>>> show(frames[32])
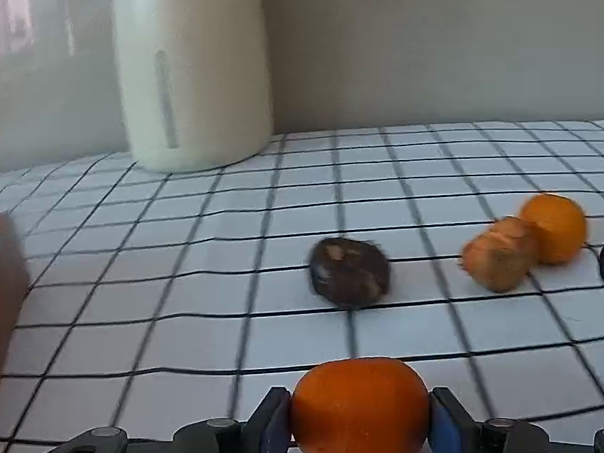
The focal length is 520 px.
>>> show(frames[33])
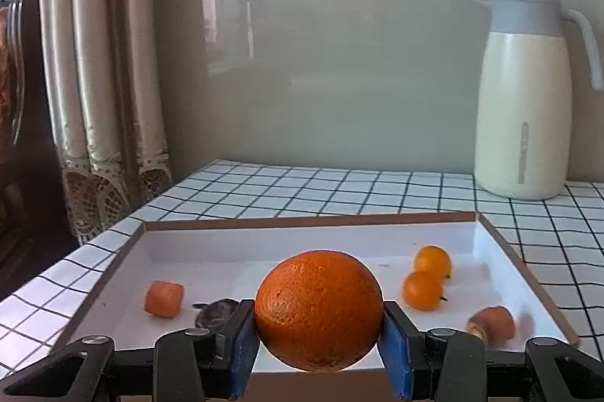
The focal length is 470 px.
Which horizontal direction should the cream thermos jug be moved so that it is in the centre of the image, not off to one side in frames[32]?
right

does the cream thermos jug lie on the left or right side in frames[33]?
right

